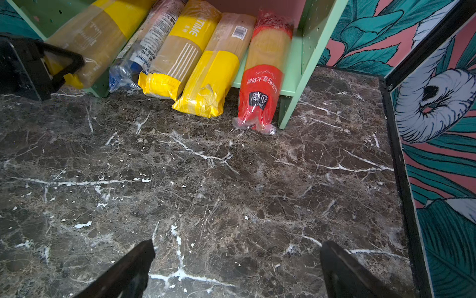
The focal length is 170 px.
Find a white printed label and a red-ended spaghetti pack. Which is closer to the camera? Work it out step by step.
White printed label: at (240, 31), depth ≈ 34.2 cm
Red-ended spaghetti pack: at (263, 76), depth ≈ 26.8 cm
Comparison: 26.8 < 34.2
Answer: red-ended spaghetti pack
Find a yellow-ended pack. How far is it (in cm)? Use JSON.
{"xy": [162, 83], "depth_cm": 27.8}
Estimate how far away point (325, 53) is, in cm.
53.8
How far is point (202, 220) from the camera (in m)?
0.338
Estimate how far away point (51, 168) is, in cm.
37.8
